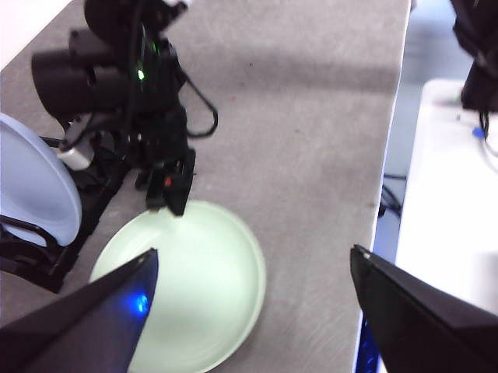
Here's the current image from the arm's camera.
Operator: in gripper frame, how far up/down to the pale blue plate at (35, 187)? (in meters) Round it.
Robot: For the arm to point straight at the pale blue plate at (35, 187), its up/down shift in the tool frame is 0.08 meters down.
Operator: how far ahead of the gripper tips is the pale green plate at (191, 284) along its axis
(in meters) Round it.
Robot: Still 0.25 meters.
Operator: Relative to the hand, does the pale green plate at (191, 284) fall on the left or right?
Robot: Confirmed: left.
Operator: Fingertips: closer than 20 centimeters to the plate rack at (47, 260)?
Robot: no
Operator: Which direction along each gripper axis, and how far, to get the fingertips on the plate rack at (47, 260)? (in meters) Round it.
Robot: The TCP reaches the plate rack at (47, 260) after a tool-frame translation of 0.26 meters to the left, 0.17 meters down and 0.28 meters forward.
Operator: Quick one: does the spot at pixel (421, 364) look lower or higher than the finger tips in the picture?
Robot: The spot at pixel (421, 364) is lower in the picture.
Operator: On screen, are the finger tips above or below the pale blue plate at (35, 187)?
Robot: In the shot, the finger tips are below the pale blue plate at (35, 187).
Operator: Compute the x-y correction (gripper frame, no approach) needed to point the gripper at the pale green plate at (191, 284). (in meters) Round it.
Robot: Go 0.08 meters to the left and 0.18 meters down.
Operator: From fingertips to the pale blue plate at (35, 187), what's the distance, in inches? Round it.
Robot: The gap is 17 inches.
